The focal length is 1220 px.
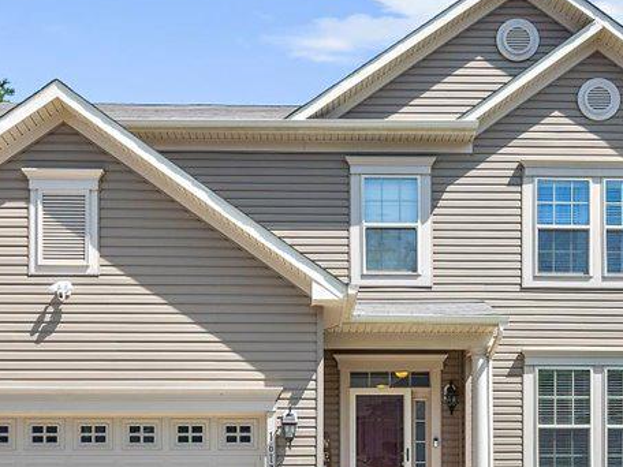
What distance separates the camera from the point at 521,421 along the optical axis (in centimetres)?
1692

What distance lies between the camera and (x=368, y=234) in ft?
57.4

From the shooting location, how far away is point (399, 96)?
18.0 meters

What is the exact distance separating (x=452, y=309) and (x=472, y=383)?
1045 mm

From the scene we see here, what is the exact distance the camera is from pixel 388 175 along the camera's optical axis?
17.6 meters

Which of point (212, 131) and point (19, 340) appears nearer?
point (19, 340)

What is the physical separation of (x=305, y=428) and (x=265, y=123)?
4834mm

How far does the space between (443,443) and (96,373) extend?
5.49 meters

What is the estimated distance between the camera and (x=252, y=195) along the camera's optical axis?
17.5 m

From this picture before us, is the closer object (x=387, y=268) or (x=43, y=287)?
(x=43, y=287)

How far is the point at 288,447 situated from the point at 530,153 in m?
5.99

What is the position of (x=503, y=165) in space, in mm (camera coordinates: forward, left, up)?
(17546, -2764, 969)

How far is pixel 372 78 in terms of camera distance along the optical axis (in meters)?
17.8

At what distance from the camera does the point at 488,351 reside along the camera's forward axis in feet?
53.8

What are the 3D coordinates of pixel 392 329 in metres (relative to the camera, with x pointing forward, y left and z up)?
(16.21, -1.09, -1.29)

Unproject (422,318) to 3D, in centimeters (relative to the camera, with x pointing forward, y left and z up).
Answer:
(1579, -145, -111)

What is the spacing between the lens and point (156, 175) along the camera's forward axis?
14498mm

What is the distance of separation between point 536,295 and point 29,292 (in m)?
7.08

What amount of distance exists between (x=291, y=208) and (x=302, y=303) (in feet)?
10.5

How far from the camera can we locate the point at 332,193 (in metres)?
17.5
